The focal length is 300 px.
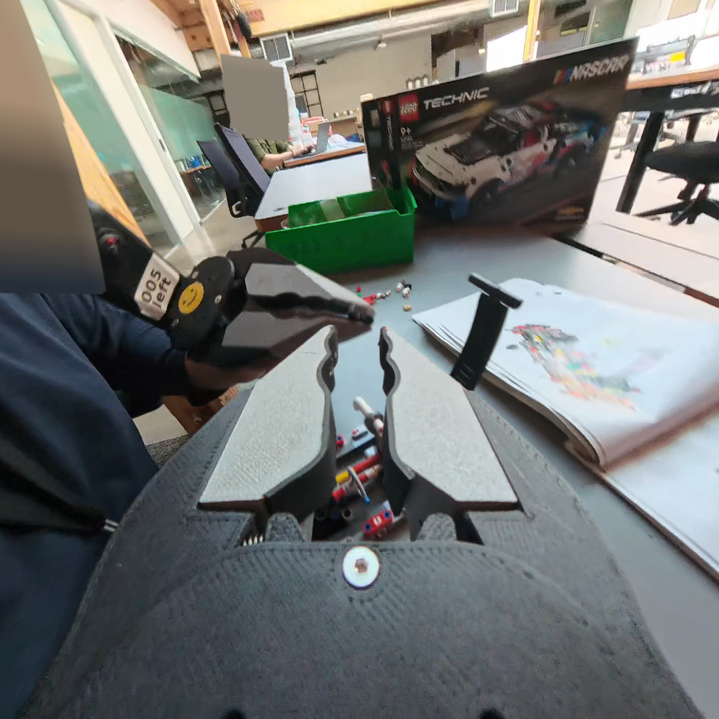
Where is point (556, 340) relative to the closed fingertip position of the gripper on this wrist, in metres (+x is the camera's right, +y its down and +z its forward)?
(0.219, -0.007, 0.183)

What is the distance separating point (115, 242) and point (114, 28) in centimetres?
635.1

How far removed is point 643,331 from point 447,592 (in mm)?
386

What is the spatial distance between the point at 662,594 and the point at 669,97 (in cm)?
238.7

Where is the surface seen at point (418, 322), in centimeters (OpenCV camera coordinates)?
(8.3, -5.3, 42.7)

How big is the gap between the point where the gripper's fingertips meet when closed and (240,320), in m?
0.092

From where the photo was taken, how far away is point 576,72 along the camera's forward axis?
489mm

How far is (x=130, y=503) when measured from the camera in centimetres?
27.1

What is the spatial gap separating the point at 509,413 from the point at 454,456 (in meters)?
0.250

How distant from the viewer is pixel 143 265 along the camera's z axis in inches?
7.83

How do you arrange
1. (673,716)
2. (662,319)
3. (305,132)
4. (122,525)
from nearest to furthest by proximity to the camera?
(673,716), (122,525), (662,319), (305,132)

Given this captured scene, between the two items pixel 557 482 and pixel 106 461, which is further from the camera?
pixel 106 461

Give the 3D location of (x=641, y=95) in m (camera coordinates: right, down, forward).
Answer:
(1.473, -1.379, 1.576)

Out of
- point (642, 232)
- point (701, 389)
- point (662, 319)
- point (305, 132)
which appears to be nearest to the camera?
point (701, 389)

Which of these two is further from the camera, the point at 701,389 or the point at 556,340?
the point at 556,340

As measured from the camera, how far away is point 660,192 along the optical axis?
2.362 metres

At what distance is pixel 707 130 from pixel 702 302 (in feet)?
9.279

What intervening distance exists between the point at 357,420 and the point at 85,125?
4.787m

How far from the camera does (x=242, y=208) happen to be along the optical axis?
3113 millimetres

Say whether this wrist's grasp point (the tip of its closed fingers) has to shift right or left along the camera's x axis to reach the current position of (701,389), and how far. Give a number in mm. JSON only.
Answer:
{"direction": "right", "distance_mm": 276}

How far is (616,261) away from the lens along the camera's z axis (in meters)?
0.477

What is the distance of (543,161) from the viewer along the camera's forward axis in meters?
0.576

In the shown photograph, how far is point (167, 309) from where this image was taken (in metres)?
0.228

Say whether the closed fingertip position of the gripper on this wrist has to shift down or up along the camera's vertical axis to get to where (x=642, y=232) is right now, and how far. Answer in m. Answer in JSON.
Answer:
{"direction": "up", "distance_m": 0.209}

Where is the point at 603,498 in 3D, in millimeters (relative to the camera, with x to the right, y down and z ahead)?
(178, 101, 220)

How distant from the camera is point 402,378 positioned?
101mm

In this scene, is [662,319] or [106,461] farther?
[662,319]
